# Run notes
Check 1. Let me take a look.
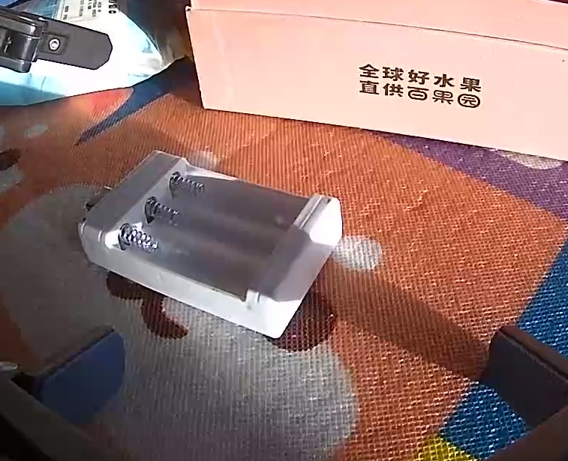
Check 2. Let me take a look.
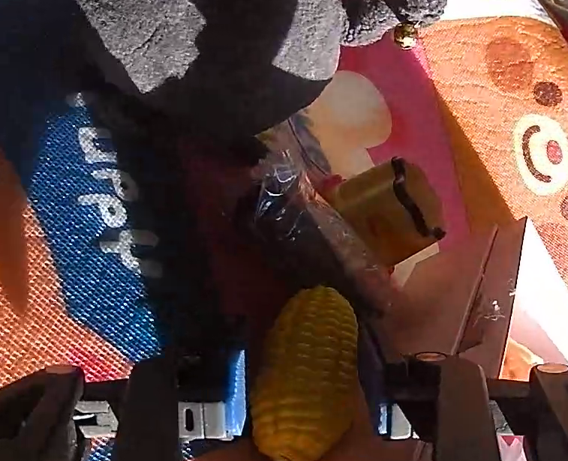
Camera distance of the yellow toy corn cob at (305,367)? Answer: 15.7cm
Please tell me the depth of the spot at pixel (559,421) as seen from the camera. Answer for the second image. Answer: 7.2cm
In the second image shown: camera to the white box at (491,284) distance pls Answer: 20.4cm
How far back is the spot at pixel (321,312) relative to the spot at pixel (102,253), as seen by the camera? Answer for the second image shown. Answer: 2.3cm
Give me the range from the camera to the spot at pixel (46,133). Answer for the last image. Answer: 15.1cm
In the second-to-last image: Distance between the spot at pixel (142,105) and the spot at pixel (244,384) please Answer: 16.4cm
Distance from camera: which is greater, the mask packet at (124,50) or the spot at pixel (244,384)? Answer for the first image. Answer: The mask packet at (124,50)
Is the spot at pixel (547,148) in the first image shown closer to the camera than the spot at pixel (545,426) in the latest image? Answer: No
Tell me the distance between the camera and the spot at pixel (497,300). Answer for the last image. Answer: 18.7cm
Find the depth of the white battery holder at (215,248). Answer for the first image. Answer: 17.2cm
